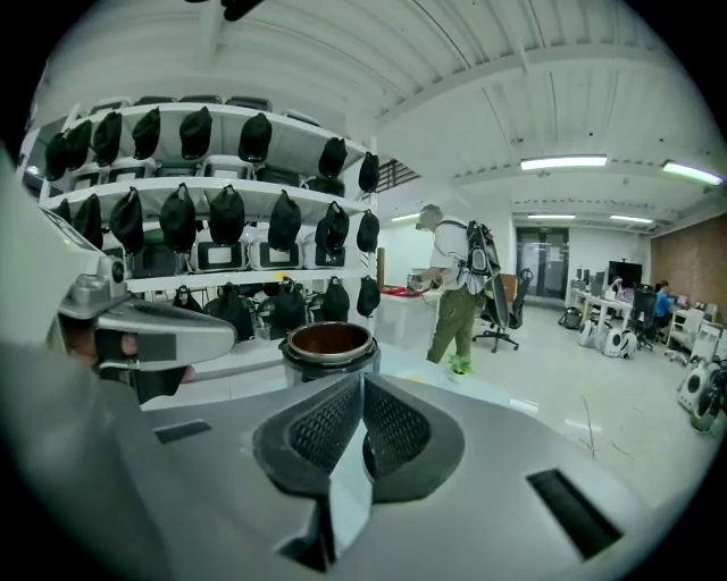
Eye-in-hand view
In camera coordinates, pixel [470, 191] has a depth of 3.03 m.
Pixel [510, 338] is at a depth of 2.14 m.
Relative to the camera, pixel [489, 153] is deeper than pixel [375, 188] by 0.81 m.
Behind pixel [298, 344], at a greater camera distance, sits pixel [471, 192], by 2.62 m.
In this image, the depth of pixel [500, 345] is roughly 2.03 m.
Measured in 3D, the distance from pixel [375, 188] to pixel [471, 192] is 3.43 m.
